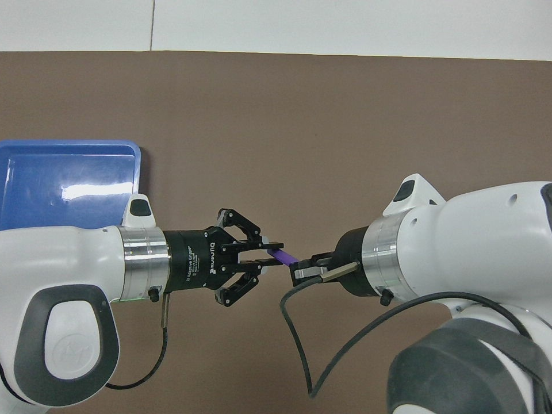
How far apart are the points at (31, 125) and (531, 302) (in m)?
1.04
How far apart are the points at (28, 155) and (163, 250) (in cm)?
66.5
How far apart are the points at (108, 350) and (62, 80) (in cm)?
79.7
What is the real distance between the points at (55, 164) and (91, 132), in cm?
10.7
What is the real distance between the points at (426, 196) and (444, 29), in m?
0.72
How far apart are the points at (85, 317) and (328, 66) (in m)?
0.75
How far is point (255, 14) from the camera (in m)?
0.95
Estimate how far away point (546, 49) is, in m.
0.94
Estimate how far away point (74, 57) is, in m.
0.93
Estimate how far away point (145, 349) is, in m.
0.83
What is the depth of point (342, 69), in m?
0.93
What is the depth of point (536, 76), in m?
0.93
